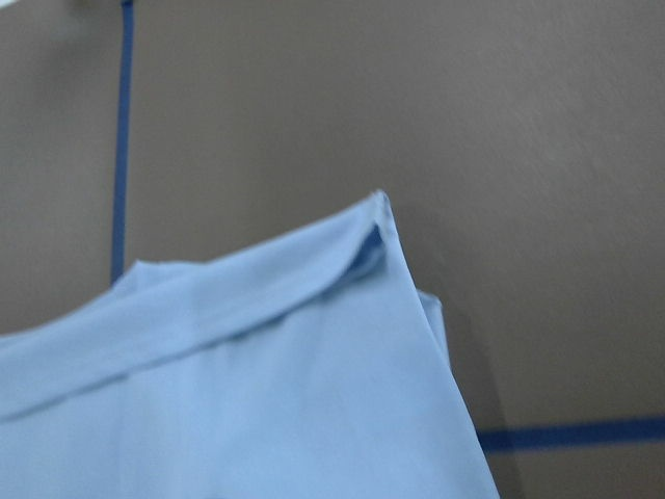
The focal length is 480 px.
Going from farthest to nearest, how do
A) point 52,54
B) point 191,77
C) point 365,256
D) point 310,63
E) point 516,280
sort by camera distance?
point 52,54
point 191,77
point 310,63
point 365,256
point 516,280

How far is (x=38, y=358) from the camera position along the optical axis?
0.30 meters

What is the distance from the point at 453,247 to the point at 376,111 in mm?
95

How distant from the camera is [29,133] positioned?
0.38 meters

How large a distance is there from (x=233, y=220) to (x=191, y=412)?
0.11 metres

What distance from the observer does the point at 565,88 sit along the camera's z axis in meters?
0.25

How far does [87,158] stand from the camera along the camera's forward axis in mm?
348

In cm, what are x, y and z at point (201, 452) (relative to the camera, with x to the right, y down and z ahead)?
(-7.0, 10.7, 25.2)

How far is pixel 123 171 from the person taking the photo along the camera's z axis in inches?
13.13

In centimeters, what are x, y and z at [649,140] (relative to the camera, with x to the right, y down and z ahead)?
(15.1, -5.1, 22.9)

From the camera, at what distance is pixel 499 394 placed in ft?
0.72

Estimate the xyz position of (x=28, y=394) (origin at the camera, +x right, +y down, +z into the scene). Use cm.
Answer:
(-19.3, 9.3, 30.3)

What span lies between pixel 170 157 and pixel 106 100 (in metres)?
0.09

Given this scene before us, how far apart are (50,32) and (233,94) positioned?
206 millimetres

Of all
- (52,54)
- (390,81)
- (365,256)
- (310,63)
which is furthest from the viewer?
(52,54)

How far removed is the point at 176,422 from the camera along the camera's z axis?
0.26 meters

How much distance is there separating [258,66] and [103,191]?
13.8 cm

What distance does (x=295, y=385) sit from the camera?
24.7 cm

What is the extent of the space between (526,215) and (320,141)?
4.89 inches

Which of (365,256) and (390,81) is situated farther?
(390,81)

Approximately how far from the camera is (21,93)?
1.288ft

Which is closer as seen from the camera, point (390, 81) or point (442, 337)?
point (442, 337)

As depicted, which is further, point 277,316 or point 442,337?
point 277,316
